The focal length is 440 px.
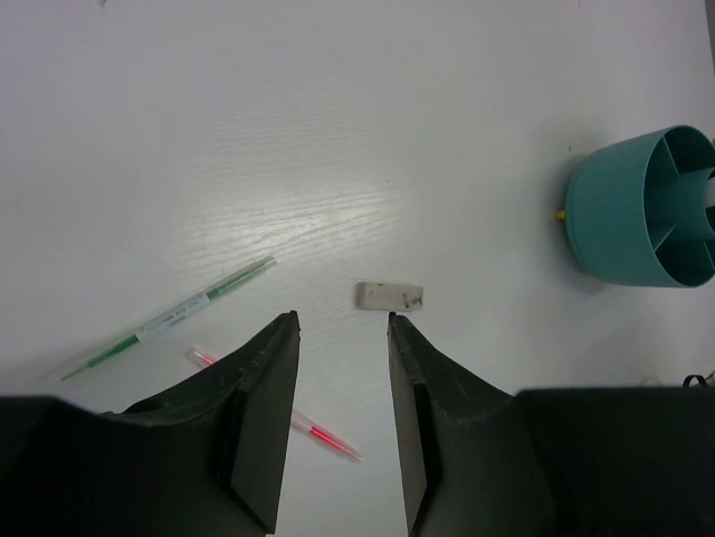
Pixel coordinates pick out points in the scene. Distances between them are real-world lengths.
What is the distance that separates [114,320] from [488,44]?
39.4 cm

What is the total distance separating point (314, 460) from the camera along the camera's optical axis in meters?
0.32

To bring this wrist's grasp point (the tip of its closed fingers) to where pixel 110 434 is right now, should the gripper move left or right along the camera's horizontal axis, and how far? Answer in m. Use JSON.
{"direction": "left", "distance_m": 0.018}

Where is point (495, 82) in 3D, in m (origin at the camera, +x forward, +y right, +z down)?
(0.415, 0.128, -0.178)

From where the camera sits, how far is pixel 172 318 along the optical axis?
0.914 feet

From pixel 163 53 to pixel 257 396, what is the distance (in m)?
0.28

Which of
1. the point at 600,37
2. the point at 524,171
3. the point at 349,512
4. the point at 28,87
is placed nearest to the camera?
the point at 28,87

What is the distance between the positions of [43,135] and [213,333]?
154 mm

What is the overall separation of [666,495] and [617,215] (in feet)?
1.36

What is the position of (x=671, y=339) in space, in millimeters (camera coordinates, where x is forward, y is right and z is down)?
(542, 388, 88)

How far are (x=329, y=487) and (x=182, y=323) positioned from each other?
0.16 metres

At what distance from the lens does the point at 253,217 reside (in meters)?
0.31

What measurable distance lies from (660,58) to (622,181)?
0.29m

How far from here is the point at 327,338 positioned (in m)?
0.33

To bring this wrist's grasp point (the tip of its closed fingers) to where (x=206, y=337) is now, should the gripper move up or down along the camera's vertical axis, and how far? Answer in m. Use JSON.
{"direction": "down", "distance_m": 0.027}

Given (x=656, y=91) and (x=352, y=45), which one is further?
(x=656, y=91)

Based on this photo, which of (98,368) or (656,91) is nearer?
(98,368)

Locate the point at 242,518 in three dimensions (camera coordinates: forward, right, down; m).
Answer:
(0.081, -0.022, 0.047)

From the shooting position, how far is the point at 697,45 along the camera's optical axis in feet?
1.92

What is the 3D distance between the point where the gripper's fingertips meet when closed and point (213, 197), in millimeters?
185

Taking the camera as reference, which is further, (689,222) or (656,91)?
(656,91)

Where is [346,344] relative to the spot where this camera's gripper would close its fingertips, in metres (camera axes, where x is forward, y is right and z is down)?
(0.188, -0.005, 0.039)

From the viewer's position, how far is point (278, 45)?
317mm

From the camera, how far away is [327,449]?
32.9cm

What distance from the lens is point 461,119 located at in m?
0.40

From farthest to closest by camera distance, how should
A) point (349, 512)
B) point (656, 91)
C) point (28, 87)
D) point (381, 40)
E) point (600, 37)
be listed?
point (656, 91) → point (600, 37) → point (381, 40) → point (349, 512) → point (28, 87)

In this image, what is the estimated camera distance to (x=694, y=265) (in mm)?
424
